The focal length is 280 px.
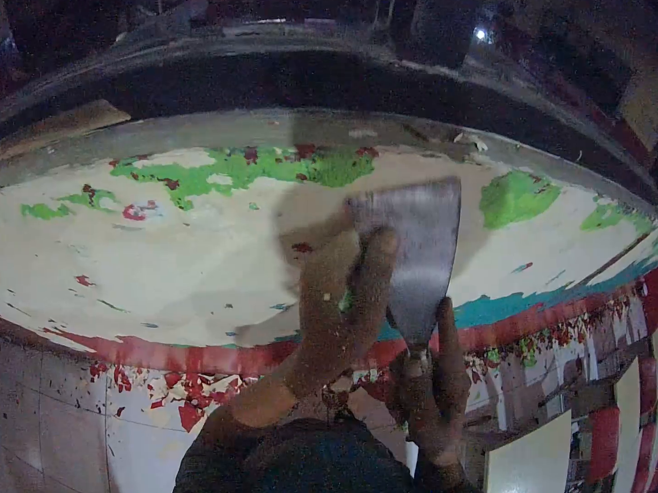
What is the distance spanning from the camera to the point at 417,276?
18.3cm

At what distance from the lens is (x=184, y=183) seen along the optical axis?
0.14 m

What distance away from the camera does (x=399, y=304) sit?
0.19 metres

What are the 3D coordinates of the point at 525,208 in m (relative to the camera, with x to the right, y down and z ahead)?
(0.172, -0.032, 0.199)

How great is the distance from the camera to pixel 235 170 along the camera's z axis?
13.9 cm

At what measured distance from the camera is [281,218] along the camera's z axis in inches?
6.98

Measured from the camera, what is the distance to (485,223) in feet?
0.70

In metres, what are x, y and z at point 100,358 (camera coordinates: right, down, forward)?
(-1.208, 0.616, 1.054)

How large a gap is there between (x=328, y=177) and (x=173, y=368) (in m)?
1.38

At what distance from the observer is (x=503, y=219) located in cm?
21.2

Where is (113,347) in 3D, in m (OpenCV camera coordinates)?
(-1.104, 0.535, 1.078)

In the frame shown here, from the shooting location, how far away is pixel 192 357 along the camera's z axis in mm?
1182

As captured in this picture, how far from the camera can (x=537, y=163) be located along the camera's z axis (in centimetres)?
17.2

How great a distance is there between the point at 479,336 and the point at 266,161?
170.3cm
